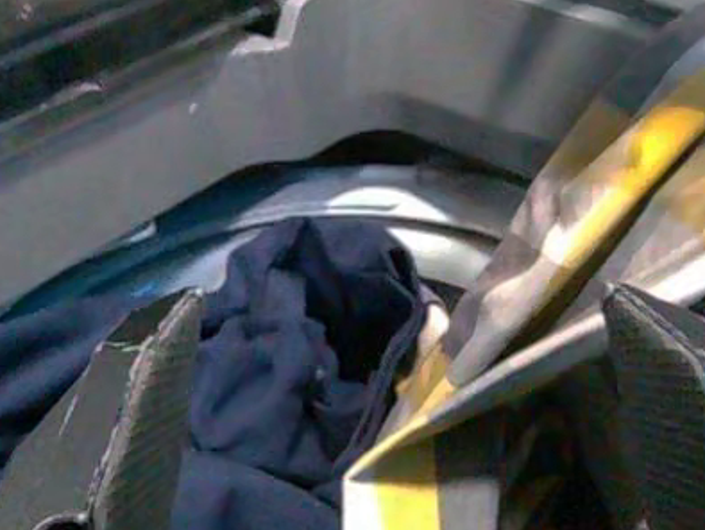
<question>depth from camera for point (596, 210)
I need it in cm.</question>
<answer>28.8 cm.</answer>
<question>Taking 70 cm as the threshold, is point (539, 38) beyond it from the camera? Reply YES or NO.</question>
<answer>NO.</answer>
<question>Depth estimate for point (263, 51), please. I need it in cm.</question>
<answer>36.7 cm.</answer>
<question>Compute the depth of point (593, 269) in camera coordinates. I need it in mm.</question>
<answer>293 mm.</answer>
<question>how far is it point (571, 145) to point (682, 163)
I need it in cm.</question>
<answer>6.4 cm.</answer>
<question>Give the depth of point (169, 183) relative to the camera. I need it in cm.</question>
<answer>37.6 cm.</answer>
